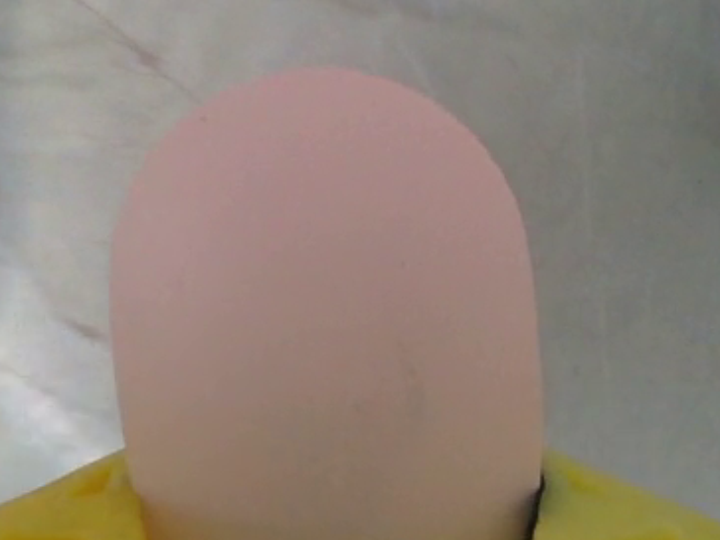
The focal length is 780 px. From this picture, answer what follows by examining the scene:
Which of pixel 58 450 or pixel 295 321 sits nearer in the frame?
pixel 295 321

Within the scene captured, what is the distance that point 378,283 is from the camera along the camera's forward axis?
0.241 ft

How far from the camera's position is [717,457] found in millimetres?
156

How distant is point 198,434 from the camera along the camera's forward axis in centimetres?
7.6

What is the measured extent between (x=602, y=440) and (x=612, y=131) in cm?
5.9

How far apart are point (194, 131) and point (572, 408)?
0.350 ft

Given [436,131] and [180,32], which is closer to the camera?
[436,131]

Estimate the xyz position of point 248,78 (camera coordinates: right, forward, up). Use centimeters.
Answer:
(-2.1, 14.3, 3.6)

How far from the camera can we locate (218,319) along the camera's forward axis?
7.4cm

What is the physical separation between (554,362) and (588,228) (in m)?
0.027

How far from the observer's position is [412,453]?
0.248 feet

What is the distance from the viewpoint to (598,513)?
7.7 centimetres

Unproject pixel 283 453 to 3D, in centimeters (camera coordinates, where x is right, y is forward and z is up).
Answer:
(-0.7, 7.6, -1.7)

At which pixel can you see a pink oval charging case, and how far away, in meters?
(321, 360), 0.074 meters

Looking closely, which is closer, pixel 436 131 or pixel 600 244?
pixel 436 131

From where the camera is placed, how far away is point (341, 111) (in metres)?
0.072

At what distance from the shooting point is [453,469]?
0.076 m
